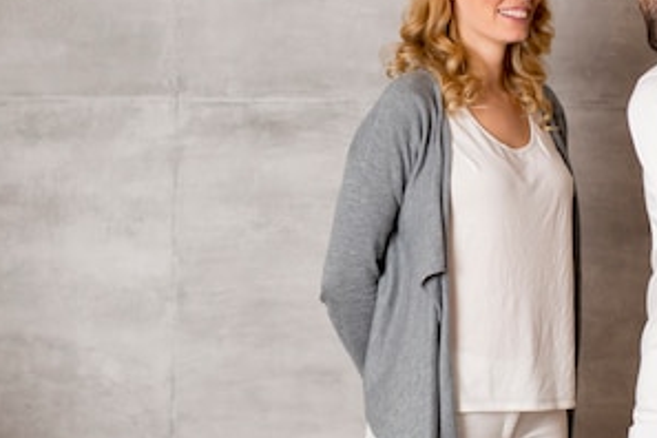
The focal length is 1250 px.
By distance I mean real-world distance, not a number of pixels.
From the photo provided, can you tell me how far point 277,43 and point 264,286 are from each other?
1.85 ft

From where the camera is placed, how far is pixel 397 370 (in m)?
2.09

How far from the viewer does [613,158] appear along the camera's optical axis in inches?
114

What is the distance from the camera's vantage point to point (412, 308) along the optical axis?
82.3 inches

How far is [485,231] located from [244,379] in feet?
3.31

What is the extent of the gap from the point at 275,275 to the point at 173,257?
240 millimetres

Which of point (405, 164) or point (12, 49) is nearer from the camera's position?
point (405, 164)

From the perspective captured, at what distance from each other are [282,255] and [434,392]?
3.06 feet

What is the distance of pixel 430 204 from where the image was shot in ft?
6.80

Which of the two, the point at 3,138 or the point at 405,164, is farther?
the point at 3,138

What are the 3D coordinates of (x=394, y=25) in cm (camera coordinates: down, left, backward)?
(-45, -15, -288)

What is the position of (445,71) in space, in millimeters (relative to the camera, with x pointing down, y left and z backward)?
(-258, -205, -2169)

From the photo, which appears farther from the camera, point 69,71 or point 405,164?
point 69,71

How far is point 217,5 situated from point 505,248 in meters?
1.09

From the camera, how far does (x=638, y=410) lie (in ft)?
5.54

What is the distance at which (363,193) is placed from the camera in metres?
2.11

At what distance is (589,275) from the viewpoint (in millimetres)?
2913

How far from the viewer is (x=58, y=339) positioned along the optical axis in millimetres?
2946

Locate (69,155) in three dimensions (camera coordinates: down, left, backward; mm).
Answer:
(-147, 599, -2926)

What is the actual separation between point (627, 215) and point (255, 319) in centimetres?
91

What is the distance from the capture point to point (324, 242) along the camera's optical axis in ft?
9.52
